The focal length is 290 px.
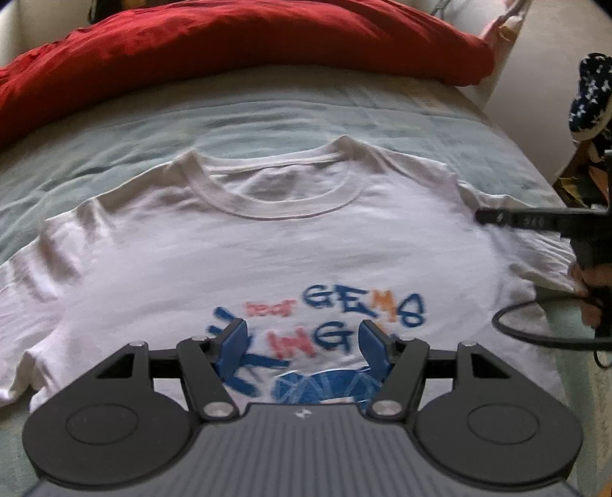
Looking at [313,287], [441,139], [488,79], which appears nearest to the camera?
[313,287]

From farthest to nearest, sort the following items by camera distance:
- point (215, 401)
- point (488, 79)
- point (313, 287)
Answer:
1. point (488, 79)
2. point (313, 287)
3. point (215, 401)

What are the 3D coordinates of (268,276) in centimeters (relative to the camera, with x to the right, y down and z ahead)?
(-2.4, 1.8, 18.6)

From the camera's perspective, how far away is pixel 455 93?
51.8 cm

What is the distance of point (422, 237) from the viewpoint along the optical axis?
0.742 ft

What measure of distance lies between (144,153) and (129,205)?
81mm

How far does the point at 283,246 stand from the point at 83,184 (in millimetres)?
224

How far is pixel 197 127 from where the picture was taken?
288mm

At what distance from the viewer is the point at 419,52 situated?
0.454m

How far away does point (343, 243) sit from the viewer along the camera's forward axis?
0.209m

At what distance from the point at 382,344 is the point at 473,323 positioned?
5.20 inches

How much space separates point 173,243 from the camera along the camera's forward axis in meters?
0.193

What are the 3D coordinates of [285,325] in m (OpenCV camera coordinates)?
(-0.012, 0.046, 0.168)

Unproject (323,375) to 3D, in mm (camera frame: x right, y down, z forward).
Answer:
(10, 72, 152)

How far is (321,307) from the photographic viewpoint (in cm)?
17.8

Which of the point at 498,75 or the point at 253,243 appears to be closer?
the point at 253,243

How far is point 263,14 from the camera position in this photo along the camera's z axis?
1.124 ft

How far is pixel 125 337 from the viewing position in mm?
148

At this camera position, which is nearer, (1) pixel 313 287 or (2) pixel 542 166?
(1) pixel 313 287

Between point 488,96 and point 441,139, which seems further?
point 488,96

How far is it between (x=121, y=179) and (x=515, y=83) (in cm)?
178.6

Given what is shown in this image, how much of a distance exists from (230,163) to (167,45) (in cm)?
27.4

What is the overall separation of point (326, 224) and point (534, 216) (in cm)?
17.5
